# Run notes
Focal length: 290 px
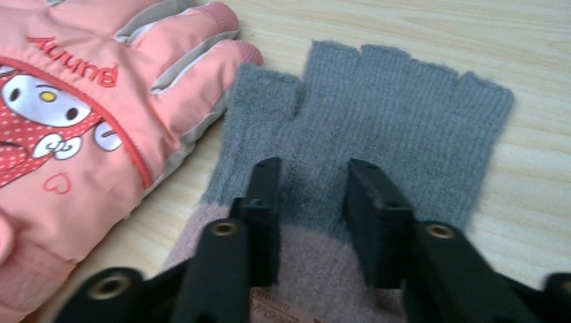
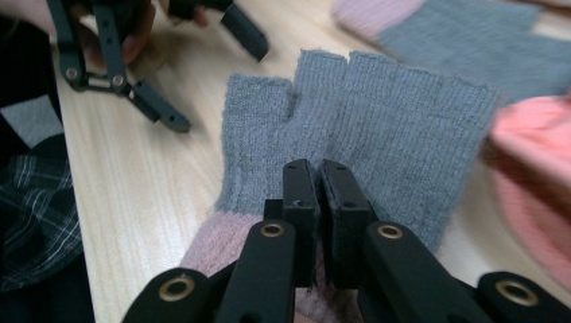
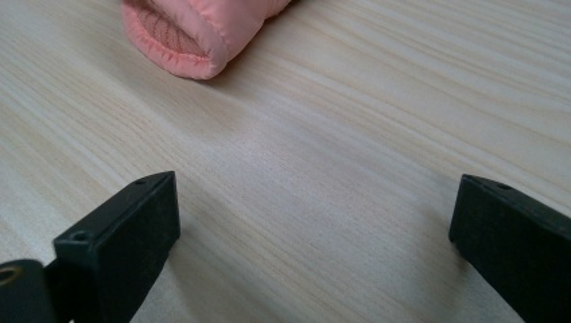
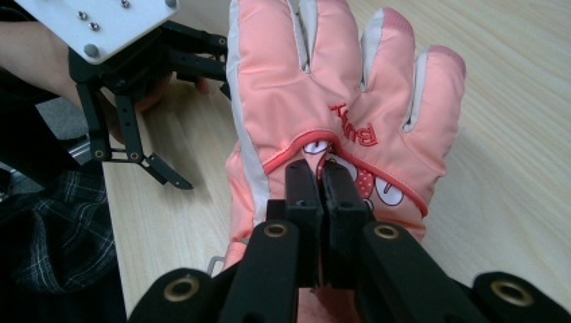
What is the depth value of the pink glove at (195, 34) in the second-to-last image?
About 10.6 cm.
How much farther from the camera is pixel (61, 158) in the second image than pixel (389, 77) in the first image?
16.6 cm.
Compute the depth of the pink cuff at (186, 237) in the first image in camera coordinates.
About 11.4 cm.
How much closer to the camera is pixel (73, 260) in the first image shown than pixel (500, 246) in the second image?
3.5 cm.
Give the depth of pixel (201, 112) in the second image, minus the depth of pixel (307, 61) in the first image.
6.4 cm.
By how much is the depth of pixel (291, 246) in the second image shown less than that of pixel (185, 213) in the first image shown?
5.6 cm.
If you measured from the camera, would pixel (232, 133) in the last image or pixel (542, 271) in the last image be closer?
Pixel (542, 271) in the last image.
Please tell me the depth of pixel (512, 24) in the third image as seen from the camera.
About 14.5 cm.
